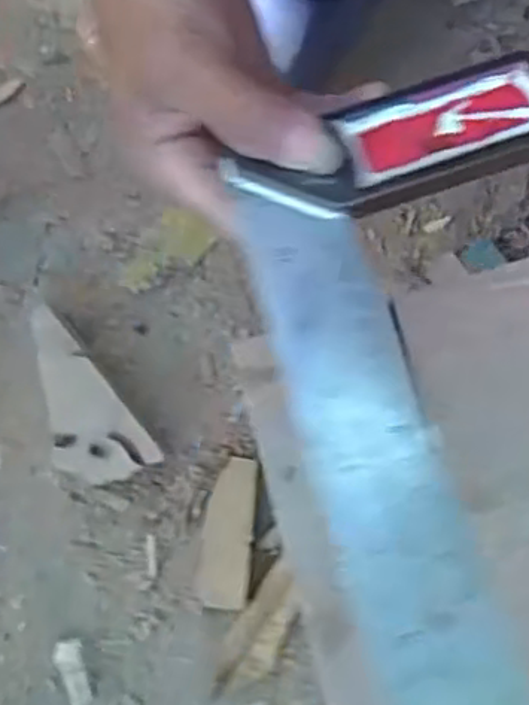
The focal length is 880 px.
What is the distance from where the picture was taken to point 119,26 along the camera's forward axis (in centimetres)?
31.4

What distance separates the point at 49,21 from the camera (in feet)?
2.059

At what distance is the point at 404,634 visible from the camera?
0.774ft

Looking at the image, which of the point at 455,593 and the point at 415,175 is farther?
the point at 415,175

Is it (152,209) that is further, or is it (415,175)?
(152,209)

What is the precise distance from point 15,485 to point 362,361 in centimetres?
38.1

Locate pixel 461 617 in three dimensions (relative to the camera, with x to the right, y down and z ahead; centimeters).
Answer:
(5.2, 7.0, 23.4)

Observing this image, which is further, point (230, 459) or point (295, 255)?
point (230, 459)

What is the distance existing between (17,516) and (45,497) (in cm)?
2.2

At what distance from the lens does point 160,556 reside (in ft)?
1.900

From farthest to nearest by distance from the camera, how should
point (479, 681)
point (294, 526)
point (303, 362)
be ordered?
point (294, 526), point (303, 362), point (479, 681)

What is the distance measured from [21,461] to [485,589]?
1.368 feet

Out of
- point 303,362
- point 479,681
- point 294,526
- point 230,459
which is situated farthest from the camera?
point 230,459

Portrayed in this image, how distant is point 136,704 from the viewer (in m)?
0.576

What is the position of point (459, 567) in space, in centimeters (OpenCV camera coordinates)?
(5.3, 5.9, 24.0)

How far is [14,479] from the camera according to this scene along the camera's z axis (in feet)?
1.941

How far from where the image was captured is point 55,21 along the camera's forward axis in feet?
2.058

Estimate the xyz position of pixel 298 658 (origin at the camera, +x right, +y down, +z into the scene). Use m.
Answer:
(0.022, 0.194, 0.568)

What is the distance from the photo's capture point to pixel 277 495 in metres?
0.317

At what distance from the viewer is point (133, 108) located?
311 mm

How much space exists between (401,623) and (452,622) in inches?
0.53

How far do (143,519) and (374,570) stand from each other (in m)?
0.358

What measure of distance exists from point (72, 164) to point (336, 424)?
407 mm
